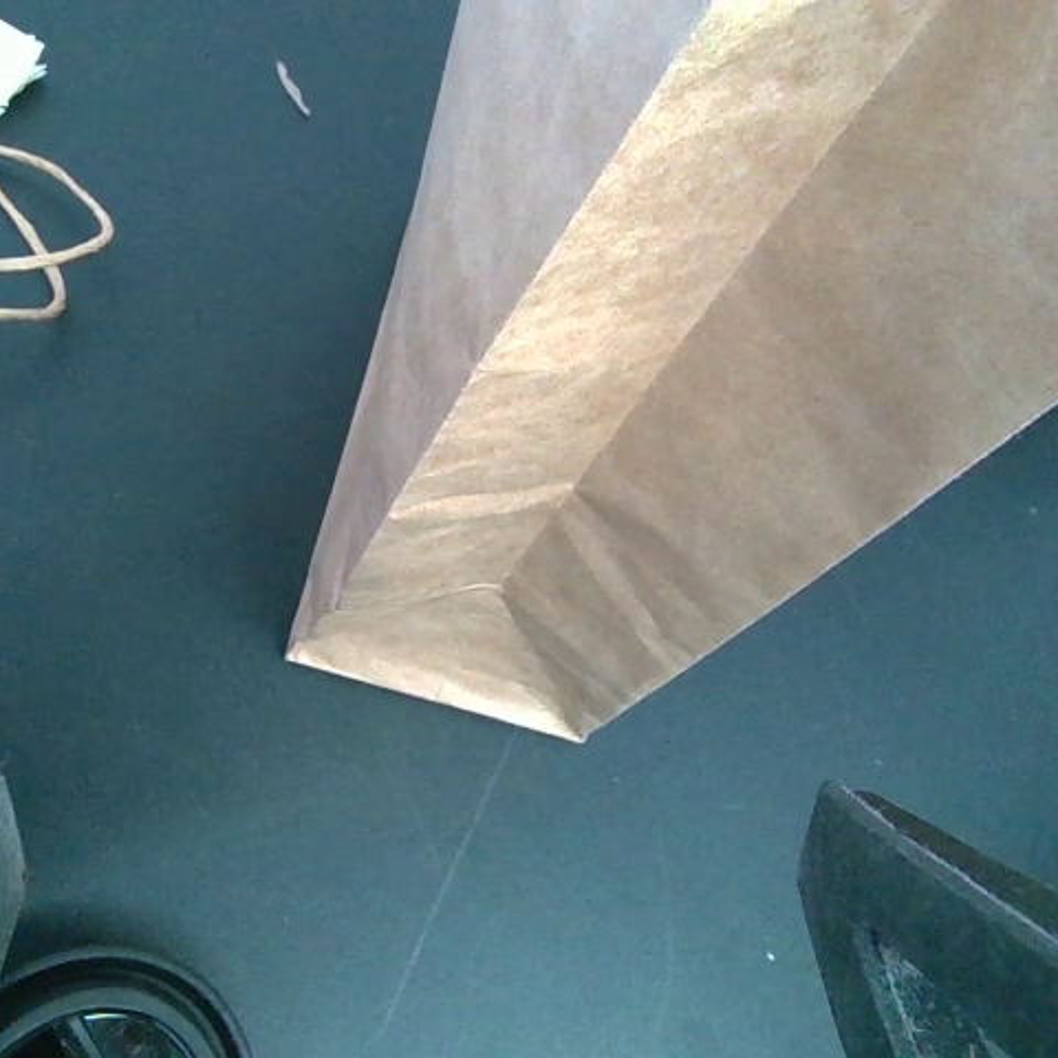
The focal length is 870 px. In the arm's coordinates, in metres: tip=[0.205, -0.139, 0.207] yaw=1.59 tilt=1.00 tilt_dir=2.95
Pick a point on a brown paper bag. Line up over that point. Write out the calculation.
Brown paper bag: pixel (717, 309)
Spot straight below the gripper: (209, 949)
Offset right in the image ≈ 0.073 m
Offset up in the image ≈ 0.117 m
Image right, in the arm's axes = (cos(yaw), sin(yaw)) = (cos(1.59), sin(1.59)) = (-0.019, 1.000)
Image up, in the arm's axes = (-sin(yaw), cos(yaw)) = (-1.000, -0.019)
Move = offset right × image right + offset up × image up = 0.073 × (-0.019, 1.000) + 0.117 × (-1.000, -0.019) = (-0.118, 0.071) m
Goal = tip + move = (0.205, -0.139) + (-0.118, 0.071) = (0.087, -0.068) m
Length of the move = √((-0.118)² + 0.071²) = 0.138 m
Lined up already (within 0.02 m)? 0.138 ≥ 0.02, so no
